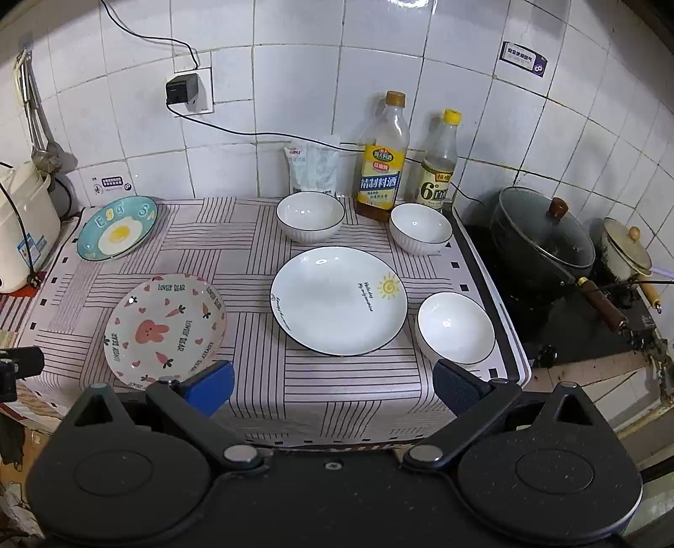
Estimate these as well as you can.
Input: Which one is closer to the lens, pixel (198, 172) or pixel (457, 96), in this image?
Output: pixel (457, 96)
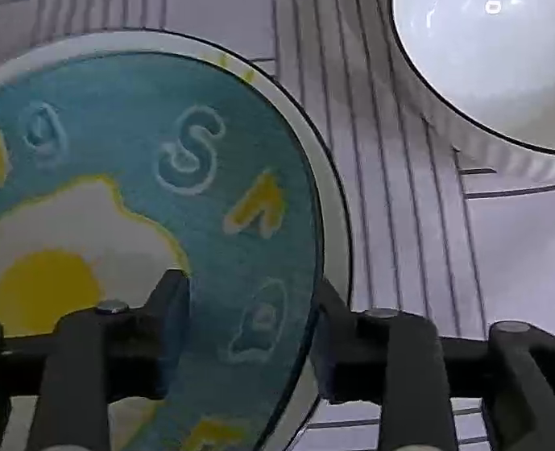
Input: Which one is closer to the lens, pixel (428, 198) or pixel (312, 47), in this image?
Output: pixel (428, 198)
